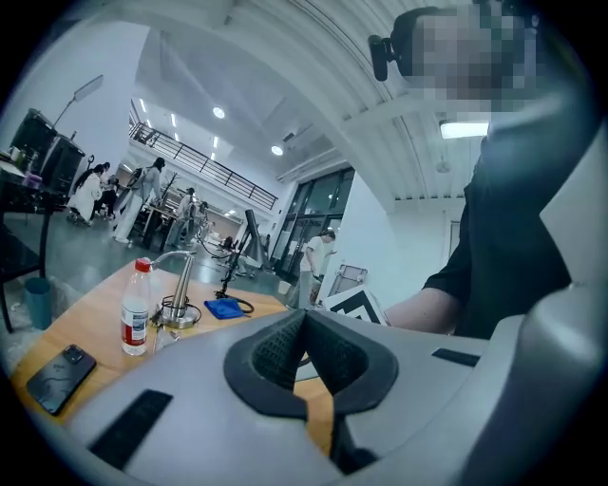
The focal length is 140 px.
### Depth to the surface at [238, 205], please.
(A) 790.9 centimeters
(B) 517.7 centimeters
(B) 517.7 centimeters

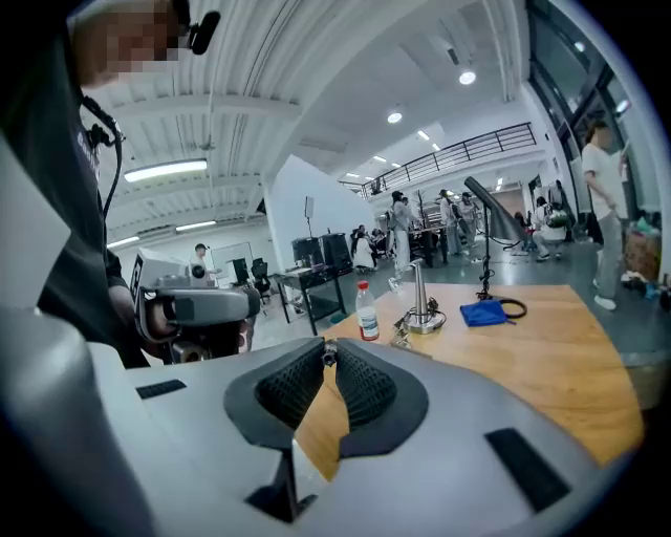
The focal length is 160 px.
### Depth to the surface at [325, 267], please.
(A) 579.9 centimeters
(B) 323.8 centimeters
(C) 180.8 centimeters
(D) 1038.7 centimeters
(C) 180.8 centimeters

